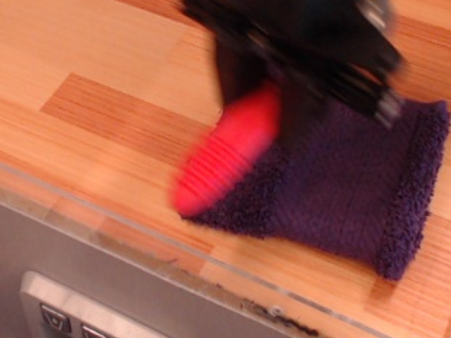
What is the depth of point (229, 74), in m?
0.372
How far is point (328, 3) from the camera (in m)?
0.344
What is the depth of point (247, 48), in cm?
36.3
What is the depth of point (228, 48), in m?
0.362
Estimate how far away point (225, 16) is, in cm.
36.2
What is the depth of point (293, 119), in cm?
36.2
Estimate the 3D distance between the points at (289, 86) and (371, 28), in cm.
4.0
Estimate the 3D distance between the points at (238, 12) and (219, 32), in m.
0.011
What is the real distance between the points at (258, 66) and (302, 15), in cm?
6.4
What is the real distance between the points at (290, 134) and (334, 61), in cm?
4.2
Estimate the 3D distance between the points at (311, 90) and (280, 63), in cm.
2.3
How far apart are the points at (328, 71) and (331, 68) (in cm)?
0.2
